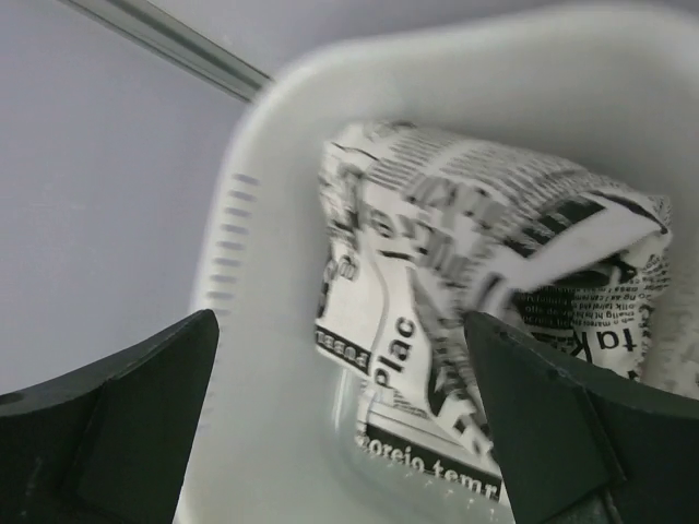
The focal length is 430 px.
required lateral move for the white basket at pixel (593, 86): right
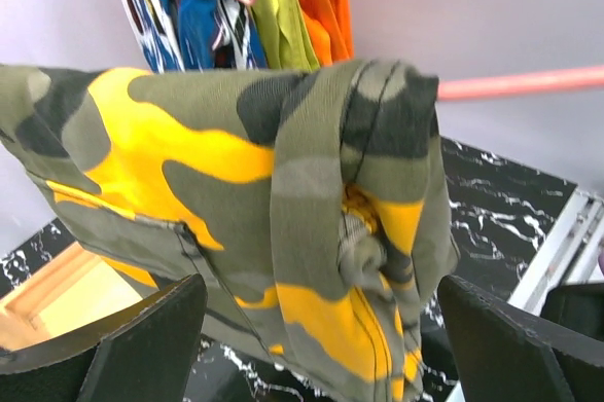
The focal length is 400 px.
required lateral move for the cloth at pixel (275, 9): left
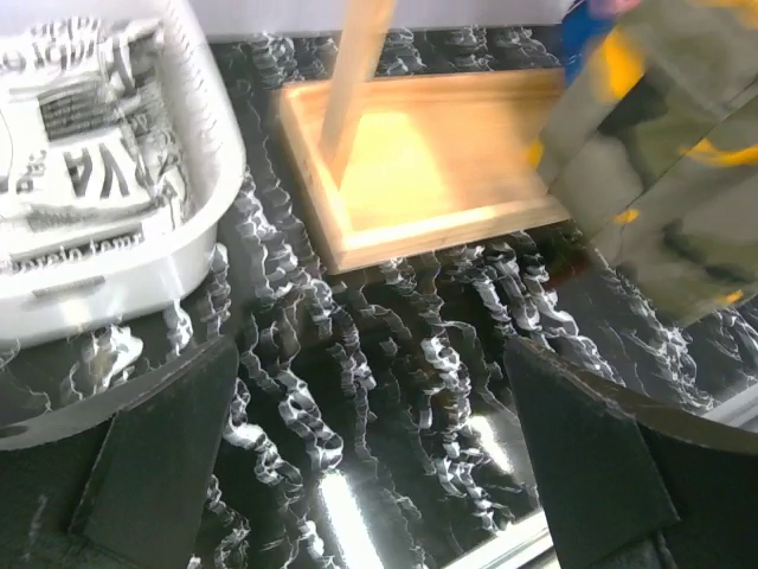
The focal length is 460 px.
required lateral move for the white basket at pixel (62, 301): left
